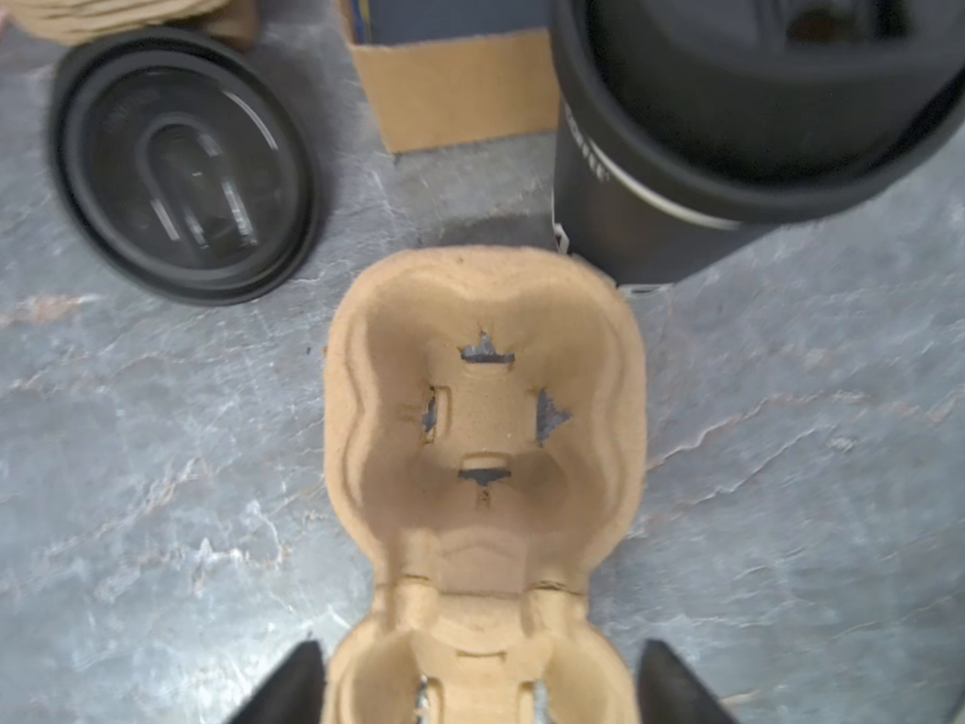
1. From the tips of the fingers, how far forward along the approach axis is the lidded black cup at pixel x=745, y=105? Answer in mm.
36 millimeters.
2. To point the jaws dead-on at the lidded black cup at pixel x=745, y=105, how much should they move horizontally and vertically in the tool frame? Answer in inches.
Right: 1.9 inches, up: 3.7 inches.
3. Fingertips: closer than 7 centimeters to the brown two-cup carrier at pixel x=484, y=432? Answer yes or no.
No.
